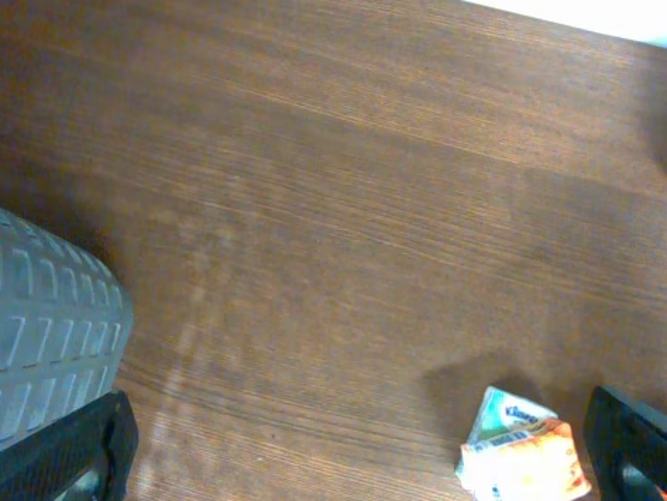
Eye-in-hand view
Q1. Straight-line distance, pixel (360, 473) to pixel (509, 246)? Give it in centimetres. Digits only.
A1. 22.4

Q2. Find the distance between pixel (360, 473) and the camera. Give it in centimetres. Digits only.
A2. 35.9

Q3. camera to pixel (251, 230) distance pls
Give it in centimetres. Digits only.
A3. 40.5

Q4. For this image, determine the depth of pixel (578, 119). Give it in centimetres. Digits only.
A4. 40.5

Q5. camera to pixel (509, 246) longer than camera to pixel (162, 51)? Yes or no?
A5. no

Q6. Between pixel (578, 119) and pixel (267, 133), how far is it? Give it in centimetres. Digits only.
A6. 28.6

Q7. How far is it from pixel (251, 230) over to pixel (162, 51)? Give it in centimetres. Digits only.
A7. 19.9

